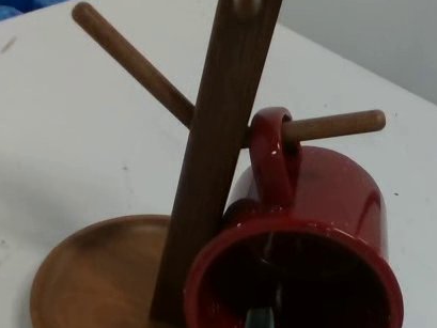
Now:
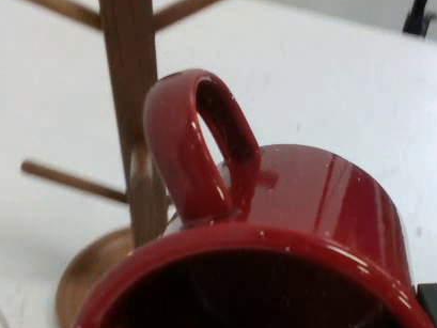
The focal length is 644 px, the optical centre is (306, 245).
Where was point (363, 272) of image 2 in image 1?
moved
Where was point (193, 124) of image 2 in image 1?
moved
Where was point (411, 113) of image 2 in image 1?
out of view
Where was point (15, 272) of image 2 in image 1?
[9, 224]
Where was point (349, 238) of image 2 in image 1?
moved
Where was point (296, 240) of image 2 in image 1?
moved
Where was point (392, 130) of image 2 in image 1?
out of view
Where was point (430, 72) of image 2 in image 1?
out of view
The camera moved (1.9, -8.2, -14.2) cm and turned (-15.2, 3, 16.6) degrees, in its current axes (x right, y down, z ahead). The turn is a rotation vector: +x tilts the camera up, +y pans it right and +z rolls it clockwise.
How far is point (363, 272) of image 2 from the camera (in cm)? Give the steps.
Same point in image 1: it moved, so can't triangulate
Depth by eye ~ 13.6 cm
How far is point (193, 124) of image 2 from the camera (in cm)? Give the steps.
Same point in image 1: it moved, so can't triangulate
Depth by eye ~ 14.3 cm
